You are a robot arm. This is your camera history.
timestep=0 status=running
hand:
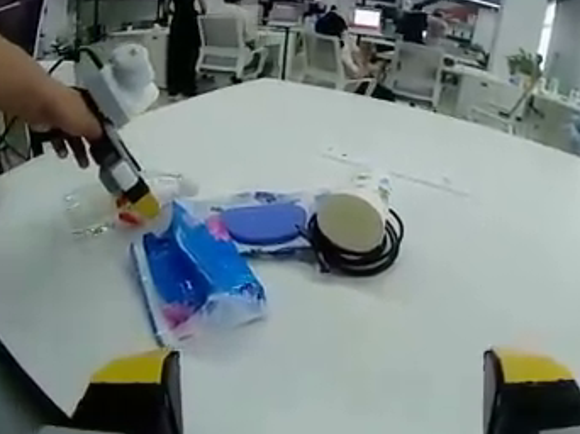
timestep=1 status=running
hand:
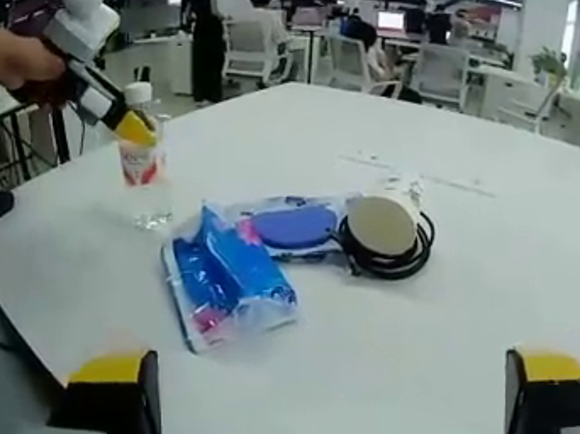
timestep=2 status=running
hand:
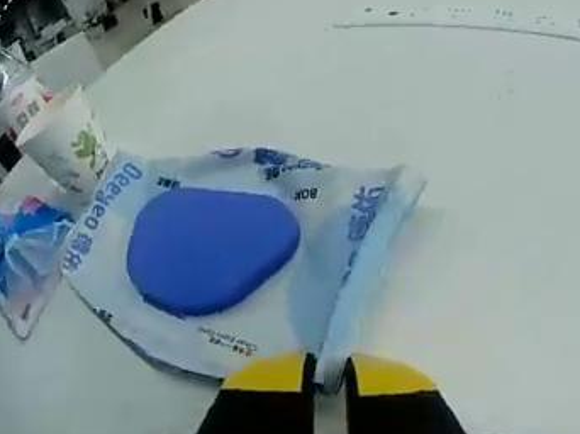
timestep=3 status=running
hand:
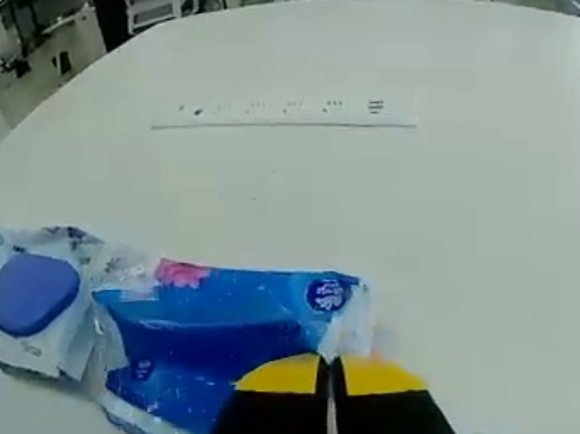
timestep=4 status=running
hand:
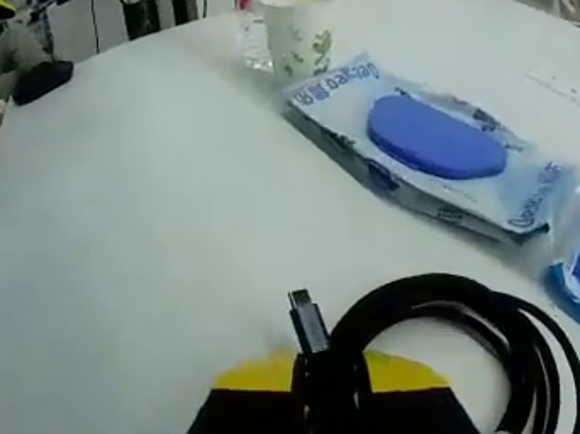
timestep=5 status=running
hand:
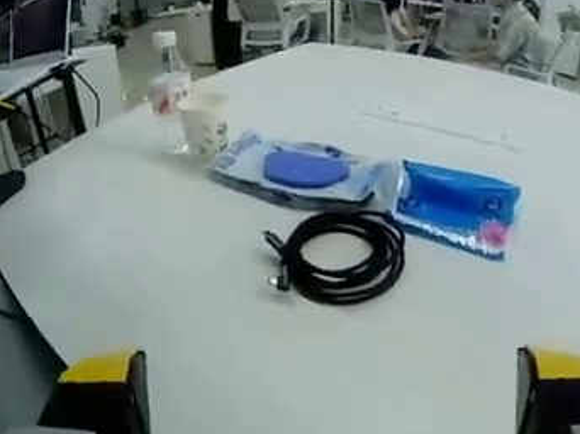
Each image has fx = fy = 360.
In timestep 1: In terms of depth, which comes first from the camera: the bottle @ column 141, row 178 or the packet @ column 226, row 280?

the packet

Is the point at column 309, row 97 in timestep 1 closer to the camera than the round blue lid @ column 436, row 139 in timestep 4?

no

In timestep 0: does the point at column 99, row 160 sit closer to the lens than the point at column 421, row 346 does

no

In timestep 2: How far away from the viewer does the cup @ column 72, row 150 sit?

23.1 cm

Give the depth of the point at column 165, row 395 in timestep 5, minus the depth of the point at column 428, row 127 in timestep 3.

-7.5 cm

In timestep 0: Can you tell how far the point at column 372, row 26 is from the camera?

294.4 cm

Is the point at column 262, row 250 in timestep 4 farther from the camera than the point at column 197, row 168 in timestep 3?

no

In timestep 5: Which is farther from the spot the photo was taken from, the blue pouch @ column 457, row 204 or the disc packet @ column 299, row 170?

the disc packet

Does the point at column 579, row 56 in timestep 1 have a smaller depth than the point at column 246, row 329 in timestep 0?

no

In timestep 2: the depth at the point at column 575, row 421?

7.8 cm

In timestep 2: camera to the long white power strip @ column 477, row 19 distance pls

26.0 cm

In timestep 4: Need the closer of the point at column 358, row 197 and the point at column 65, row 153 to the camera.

the point at column 358, row 197

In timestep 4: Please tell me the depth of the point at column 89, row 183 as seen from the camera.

23.3 cm

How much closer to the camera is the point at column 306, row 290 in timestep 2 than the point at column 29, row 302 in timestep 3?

6.3 cm

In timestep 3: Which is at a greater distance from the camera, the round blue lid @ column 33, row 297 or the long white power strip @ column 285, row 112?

the long white power strip

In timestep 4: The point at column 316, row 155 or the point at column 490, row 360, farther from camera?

the point at column 316, row 155

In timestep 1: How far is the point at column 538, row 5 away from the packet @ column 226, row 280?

596.2 cm

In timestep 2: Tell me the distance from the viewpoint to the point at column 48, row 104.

24.9 cm

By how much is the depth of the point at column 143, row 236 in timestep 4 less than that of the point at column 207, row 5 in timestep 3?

264.7 cm

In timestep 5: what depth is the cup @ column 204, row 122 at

43.5 cm

